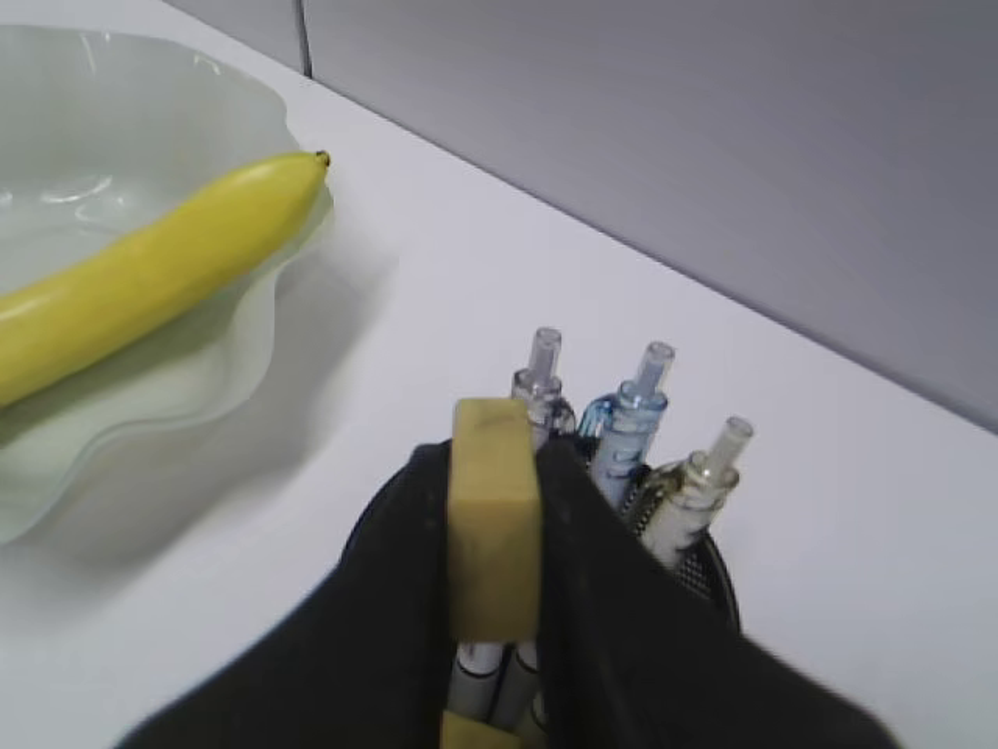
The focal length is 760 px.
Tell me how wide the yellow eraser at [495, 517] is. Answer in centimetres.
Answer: 1.2 cm.
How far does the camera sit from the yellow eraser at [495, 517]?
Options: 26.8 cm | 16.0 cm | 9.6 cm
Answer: 9.6 cm
